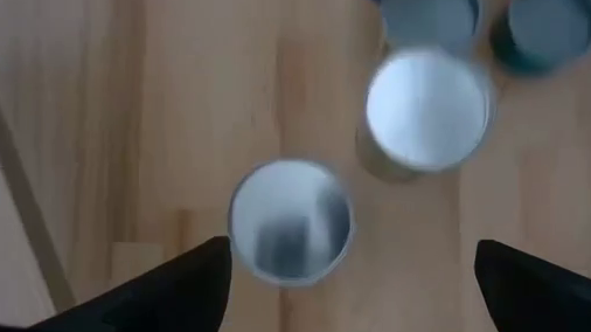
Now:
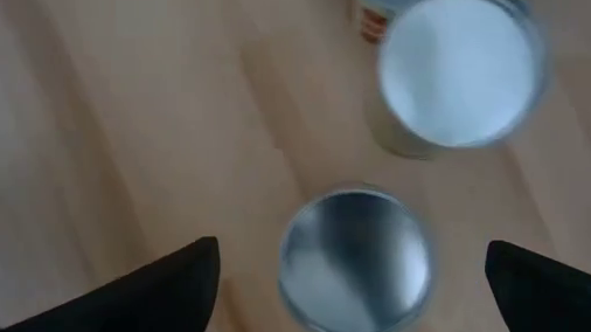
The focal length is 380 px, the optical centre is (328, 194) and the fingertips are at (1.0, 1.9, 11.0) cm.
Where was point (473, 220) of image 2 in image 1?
[407, 243]
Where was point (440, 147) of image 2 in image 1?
[400, 167]
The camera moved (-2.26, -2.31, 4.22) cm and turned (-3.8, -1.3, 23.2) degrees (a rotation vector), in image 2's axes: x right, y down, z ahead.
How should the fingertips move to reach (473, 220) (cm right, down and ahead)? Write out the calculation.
In image 1: (407, 243)
Lens distortion: small
Without the rotation = (407, 243) rotated by (3.8, 1.3, -23.2) degrees = (423, 182)
Disparity in x = 423 - 473 = -50 px
Pixels from centre = 423 - 328 = 95 px
Depth = (focal length * move right - pixels from centre * move ahead) / disparity = (380 * (-2.26) - 95 * 4.22) / (-50) = (-858.8 - 400.9) / (-50) = -1259.7 / (-50) = 25.2 cm
Right of the camera = (x - centre x) * depth / focal length = (473 - 328) * 25.2 / 380 = 9.6 cm
Down from the camera = (y - centre y) * depth / focal length = (220 - 194) * 25.2 / 380 = 1.7 cm
From the fingertips = (right, down, depth) - fingertips = (9.6, 1.7, 25.2) - (1.0, 1.9, 11.0) = (8.6, -0.2, 14.2) cm
Between the fingers? no
